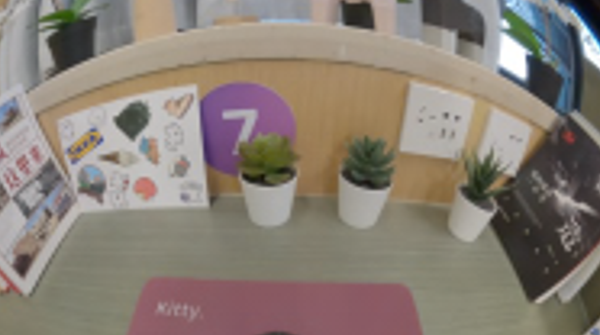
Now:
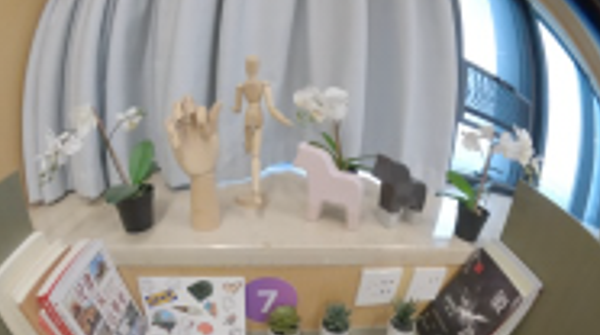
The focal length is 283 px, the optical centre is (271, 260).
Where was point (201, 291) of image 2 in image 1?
[134, 121]
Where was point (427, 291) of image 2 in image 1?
[508, 153]
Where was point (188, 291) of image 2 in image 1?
[116, 124]
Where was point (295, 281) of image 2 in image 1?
[288, 91]
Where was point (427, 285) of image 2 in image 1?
[508, 143]
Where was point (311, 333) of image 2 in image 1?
[323, 199]
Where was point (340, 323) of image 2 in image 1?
[375, 172]
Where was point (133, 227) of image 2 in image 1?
[66, 63]
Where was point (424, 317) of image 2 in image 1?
[501, 202]
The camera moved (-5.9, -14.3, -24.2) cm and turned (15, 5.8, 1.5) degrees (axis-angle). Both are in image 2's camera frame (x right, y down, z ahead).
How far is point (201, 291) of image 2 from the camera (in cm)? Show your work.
Match in image 1: (134, 121)
Lens distortion: too large to triangulate
Depth by eye ≈ 52.7 cm
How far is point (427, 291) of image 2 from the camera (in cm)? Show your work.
Match in image 1: (508, 153)
Lens distortion: too large to triangulate
Depth by eye ≈ 56.2 cm
